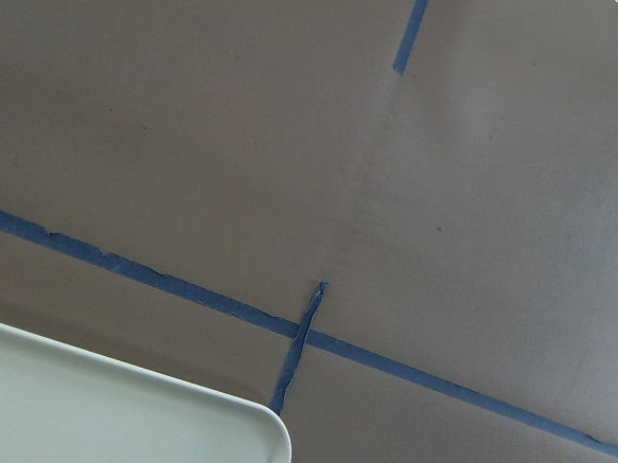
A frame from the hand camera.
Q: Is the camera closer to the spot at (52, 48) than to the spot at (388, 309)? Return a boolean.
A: True
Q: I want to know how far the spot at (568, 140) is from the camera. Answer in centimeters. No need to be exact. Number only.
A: 44
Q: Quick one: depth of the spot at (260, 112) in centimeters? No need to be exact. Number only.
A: 33
